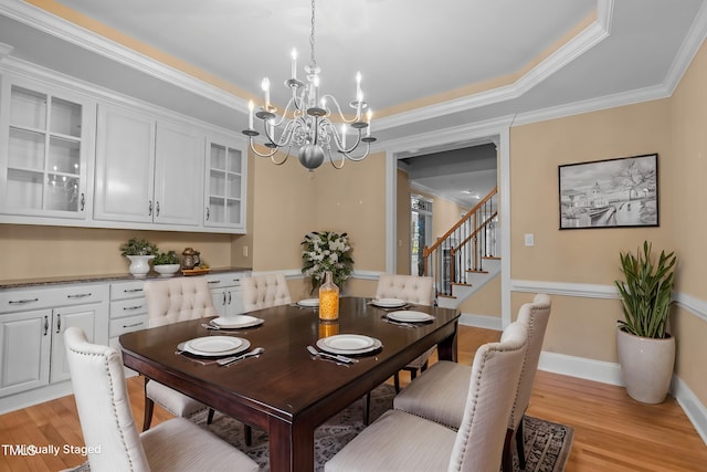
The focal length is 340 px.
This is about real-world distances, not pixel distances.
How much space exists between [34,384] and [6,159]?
1638 millimetres

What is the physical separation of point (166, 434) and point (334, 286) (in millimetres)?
1024

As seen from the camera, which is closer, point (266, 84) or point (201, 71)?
point (266, 84)

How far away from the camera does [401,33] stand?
8.02ft

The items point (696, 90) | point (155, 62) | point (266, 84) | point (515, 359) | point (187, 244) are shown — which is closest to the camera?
point (515, 359)

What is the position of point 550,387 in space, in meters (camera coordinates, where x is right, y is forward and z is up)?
(1.65, 2.86, -1.26)

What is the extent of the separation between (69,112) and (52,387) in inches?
85.4

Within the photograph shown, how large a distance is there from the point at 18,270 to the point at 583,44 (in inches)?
179

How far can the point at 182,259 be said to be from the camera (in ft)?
12.3

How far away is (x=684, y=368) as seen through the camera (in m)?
2.46

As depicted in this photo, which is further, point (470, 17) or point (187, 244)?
point (187, 244)

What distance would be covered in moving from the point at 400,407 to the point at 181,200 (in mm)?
2995

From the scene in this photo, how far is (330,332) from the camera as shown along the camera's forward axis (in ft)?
5.65

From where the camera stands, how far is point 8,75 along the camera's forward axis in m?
2.45

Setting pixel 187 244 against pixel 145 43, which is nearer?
pixel 145 43

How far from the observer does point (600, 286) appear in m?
3.02

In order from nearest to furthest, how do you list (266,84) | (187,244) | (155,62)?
(266,84) < (155,62) < (187,244)

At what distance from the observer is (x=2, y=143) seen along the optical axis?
8.07 ft

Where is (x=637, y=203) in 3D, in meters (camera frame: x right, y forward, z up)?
(2.39, 2.88, 0.27)

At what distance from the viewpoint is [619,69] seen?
8.35ft

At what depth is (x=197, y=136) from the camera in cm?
366

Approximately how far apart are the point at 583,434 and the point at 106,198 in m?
4.00

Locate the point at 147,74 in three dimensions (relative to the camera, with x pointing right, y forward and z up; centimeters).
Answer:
(-158, 263, 124)
